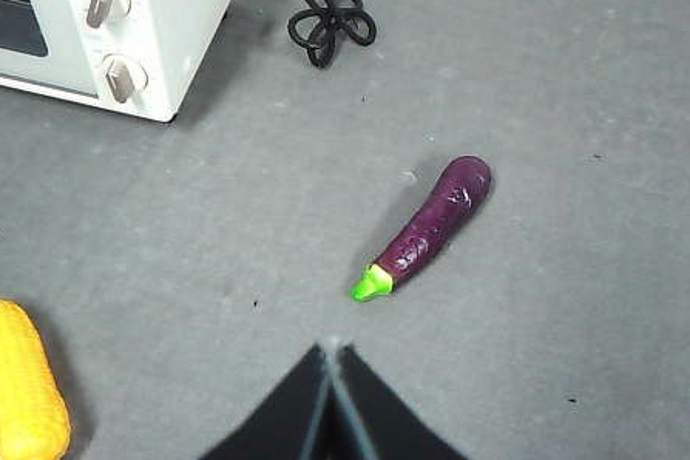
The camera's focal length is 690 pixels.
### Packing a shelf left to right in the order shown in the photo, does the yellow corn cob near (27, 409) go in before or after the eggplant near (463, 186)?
before

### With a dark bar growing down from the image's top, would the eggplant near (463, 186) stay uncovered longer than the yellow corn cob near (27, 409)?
no

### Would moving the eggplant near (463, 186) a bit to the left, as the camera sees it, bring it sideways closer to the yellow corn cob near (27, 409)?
yes

